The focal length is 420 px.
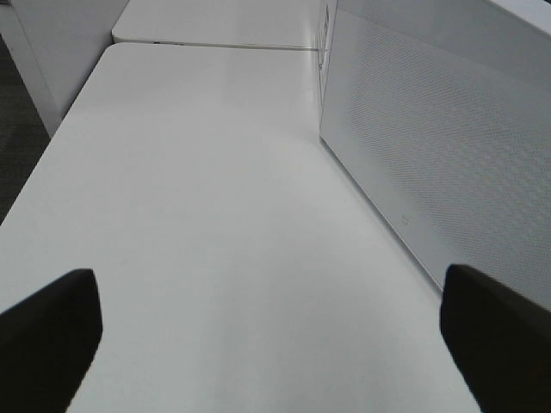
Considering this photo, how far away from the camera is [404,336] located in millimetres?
361

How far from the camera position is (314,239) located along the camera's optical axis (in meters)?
0.427

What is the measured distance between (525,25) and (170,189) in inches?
14.09

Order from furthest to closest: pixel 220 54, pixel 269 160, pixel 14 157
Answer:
pixel 14 157 → pixel 220 54 → pixel 269 160

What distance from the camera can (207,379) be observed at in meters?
0.337

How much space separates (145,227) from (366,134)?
0.802 feet

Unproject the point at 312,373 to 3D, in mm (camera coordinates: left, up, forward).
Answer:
(-31, -148, 340)

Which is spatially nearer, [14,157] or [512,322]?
[512,322]

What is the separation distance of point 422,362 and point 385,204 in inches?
6.14

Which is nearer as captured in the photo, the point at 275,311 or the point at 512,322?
the point at 512,322

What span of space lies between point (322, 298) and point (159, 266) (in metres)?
0.156

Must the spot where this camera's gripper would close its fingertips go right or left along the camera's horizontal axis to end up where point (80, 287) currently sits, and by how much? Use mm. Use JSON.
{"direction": "left", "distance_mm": 49}

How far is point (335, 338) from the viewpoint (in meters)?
0.359

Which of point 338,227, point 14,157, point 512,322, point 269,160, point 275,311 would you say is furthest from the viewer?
point 14,157

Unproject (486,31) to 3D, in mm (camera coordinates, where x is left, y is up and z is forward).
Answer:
(-131, 96, 263)

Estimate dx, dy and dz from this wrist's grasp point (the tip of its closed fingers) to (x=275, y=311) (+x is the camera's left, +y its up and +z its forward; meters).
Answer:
(-0.001, -0.078, 0.255)

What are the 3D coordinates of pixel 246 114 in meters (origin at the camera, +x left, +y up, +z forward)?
(0.036, 0.096, 0.561)

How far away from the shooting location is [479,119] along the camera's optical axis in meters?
0.288

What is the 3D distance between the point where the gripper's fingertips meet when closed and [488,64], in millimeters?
228

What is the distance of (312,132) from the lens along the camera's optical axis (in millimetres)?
539

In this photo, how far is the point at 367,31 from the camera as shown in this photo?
1.262ft

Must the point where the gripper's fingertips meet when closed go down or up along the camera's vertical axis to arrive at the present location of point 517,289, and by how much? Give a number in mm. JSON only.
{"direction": "down", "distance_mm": 39}

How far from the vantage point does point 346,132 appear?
0.471 m

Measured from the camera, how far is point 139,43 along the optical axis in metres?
0.681

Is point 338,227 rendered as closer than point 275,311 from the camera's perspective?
No

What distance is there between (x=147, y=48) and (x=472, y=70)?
52.7 cm

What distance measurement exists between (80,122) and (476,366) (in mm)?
551
